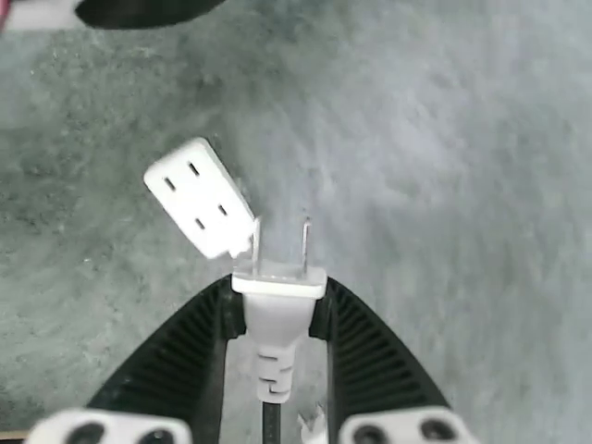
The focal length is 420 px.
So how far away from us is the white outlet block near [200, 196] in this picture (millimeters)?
194
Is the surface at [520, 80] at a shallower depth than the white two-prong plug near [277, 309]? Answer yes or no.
No.
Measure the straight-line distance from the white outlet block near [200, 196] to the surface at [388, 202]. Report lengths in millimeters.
98
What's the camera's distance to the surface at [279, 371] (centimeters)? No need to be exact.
13
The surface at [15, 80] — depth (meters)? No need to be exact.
0.19
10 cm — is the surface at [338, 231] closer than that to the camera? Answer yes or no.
No.
